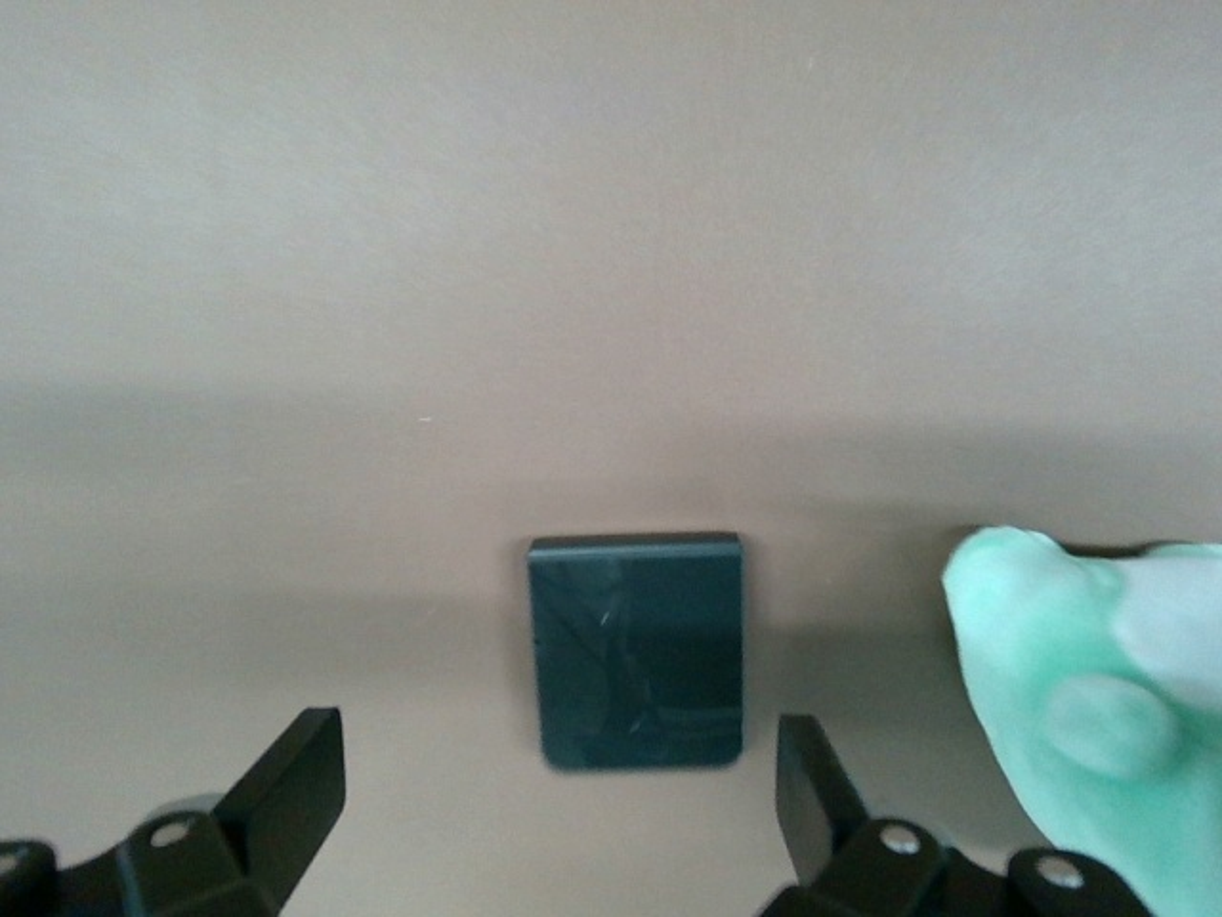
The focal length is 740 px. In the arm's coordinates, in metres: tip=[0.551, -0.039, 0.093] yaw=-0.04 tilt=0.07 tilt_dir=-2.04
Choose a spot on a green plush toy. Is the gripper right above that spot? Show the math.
Green plush toy: at (1089, 654)
Where the gripper would land: (588, 591)
Error right in the image: about 0.128 m
Error up in the image: about 0.007 m (measured in the arm's xy plane; from this camera angle, the point appears below the landing spot)
Image right, in the arm's axes = (cos(yaw), sin(yaw)) = (cos(-0.04), sin(-0.04)) = (0.999, -0.040)
Image up, in the arm's axes = (-sin(yaw), cos(yaw)) = (0.040, 0.999)
Move = error right * image right + error up * image up = 0.128 * (0.999, -0.040) + 0.007 * (0.040, 0.999) = (0.128, 0.002) m
Goal = tip + move = (0.551, -0.039) + (0.128, 0.002) = (0.679, -0.037) m
Distance to move = sqrt(0.128^2 + 0.002^2) = 0.128 m
Lined up (within 0.02 m)? 0.128 >= 0.02, so no
